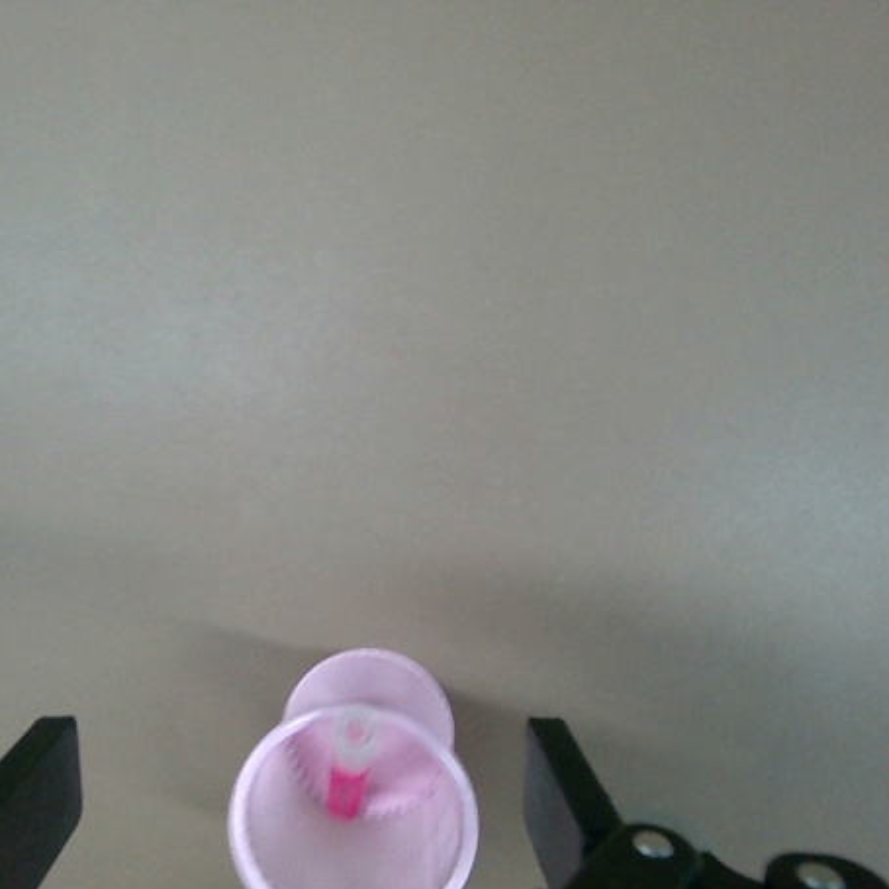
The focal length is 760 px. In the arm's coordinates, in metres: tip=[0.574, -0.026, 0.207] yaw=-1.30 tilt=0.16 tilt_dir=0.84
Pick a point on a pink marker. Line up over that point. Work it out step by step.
Pink marker: pixel (355, 723)
Going straight down, the gripper lands at: (368, 627)
Error right in the image ≈ 0.002 m
Error up in the image ≈ -0.020 m
Image right, in the arm's axes = (cos(yaw), sin(yaw)) = (cos(-1.30), sin(-1.30)) = (0.267, -0.964)
Image up, in the arm's axes = (-sin(yaw), cos(yaw)) = (0.964, 0.267)
Move = error right × image right + error up × image up = 0.002 × (0.267, -0.964) + (-0.020) × (0.964, 0.267) = (-0.019, -0.007) m
New position = tip + move = (0.574, -0.026) + (-0.019, -0.007) = (0.555, -0.033) m
Distance to move = √((-0.019)² + (-0.007)²) = 0.02025 m
Lined up already (within 0.02 m)? 0.02025 ≥ 0.02, so no
